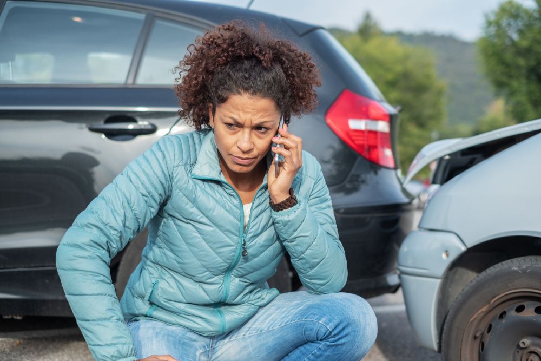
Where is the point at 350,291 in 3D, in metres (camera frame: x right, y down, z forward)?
(0.39, 0.55, 2.28)

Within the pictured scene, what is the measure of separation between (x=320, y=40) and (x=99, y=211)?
1.51m

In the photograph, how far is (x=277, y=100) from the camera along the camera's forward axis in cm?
160

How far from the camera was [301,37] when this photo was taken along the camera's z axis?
2.35m

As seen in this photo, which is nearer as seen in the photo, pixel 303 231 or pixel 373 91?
pixel 303 231

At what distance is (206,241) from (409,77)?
58780 mm

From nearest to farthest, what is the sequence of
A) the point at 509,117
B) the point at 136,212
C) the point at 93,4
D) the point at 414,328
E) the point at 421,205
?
the point at 136,212 → the point at 414,328 → the point at 93,4 → the point at 421,205 → the point at 509,117

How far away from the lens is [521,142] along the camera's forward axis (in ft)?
6.07

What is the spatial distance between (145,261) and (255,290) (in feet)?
1.39

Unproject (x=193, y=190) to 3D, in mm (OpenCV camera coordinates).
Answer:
(-262, 35, 1578)

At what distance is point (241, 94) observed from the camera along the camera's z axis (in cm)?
155

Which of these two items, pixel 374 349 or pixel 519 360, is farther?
pixel 374 349

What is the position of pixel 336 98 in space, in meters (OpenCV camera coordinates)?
(0.33, -0.40, 2.27)

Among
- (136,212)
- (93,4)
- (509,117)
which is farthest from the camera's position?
(509,117)

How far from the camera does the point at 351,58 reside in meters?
2.56

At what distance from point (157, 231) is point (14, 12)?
1.56 metres

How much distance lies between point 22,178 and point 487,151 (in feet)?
6.95

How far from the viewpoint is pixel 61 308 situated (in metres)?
2.14

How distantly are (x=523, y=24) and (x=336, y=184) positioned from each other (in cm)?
3947

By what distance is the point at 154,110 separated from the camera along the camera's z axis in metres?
2.18

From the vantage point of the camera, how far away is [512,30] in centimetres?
3541

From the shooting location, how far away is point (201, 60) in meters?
1.69

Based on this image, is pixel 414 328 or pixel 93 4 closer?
pixel 414 328
